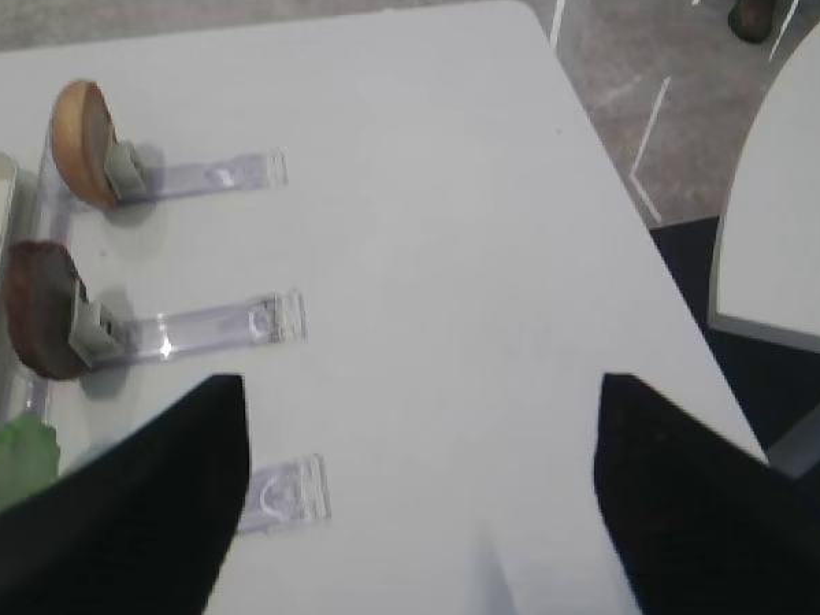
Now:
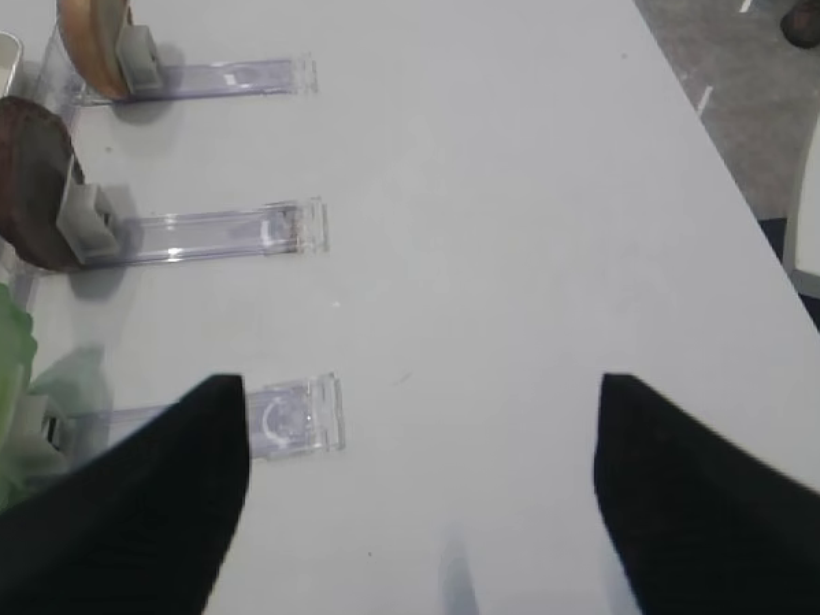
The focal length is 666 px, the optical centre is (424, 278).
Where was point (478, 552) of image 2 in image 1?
[446, 600]
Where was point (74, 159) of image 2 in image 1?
[79, 282]
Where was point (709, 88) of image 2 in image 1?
[665, 85]
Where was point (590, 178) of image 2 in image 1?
[530, 250]
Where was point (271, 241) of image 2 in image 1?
[257, 332]
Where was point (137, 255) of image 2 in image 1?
[138, 355]
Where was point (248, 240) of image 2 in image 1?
[235, 333]
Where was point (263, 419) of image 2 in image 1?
[261, 498]
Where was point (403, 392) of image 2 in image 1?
[377, 463]
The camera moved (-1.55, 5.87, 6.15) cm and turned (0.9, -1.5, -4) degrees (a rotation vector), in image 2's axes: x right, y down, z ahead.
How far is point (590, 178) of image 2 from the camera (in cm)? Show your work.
Match in image 1: (530, 250)
Lens distortion: small
With the camera's turn undone = (530, 250) rotated by (-0.9, 1.5, 4) degrees = (549, 268)
Disparity in y = 268 - 178 = 90 px
Pixels from centre = 268 - 278 = -10 px
Depth = (focal length * move down - pixels from centre * move ahead) / disparity = (666 * 5.87 - (-10) * 6.15) / 90 = (3909.42 - (-61.5)) / 90 = 3970.92 / 90 = 44.1 cm
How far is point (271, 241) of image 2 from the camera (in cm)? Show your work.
Match in image 1: (257, 332)
Lens distortion: small
With the camera's turn undone = (257, 332) rotated by (-0.9, 1.5, 4) degrees = (272, 331)
Disparity in y = 331 - 241 = 90 px
Pixels from centre = 331 - 278 = 53 px
Depth = (focal length * move down - pixels from centre * move ahead) / disparity = (666 * 5.87 - 53 * 6.15) / 90 = (3909.42 - 325.95) / 90 = 3583.47 / 90 = 39.8 cm
